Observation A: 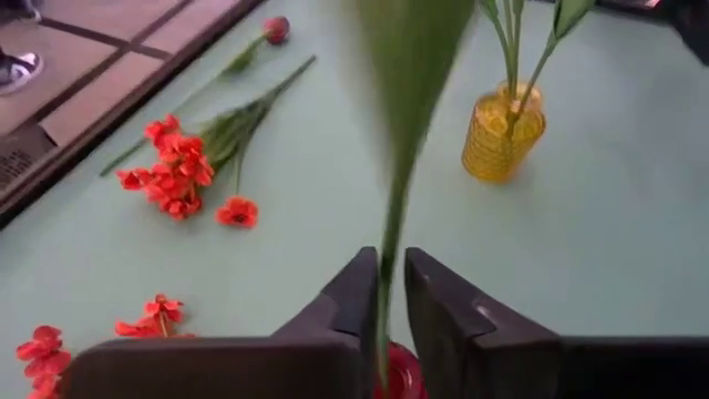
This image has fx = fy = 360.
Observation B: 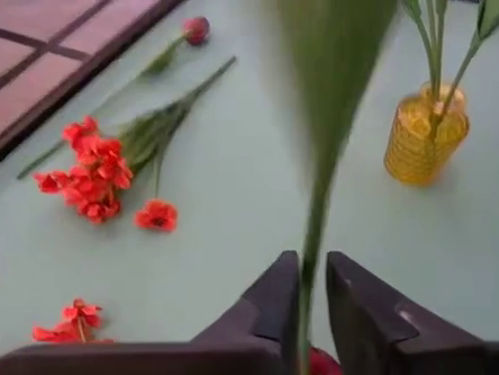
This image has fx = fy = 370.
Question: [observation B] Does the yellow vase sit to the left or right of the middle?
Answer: right

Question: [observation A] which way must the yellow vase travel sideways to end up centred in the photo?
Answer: left

